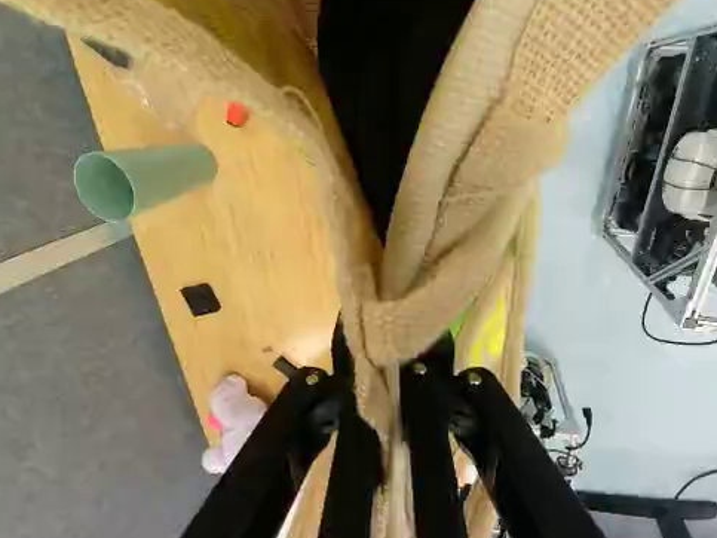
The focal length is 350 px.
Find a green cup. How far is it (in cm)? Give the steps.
Pixel: (143, 177)
Opposite edges: (142, 148), (149, 208)
Apparent size = √((149 - 142)² + (208 - 148)²) = 60 px
True size ≈ 8.2 cm
Distance = focal length · true size / apparent size = 350 · 8.2 / 60 = 47.8 cm
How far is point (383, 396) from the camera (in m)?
0.119
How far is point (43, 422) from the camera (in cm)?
54.9
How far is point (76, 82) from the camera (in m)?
0.609
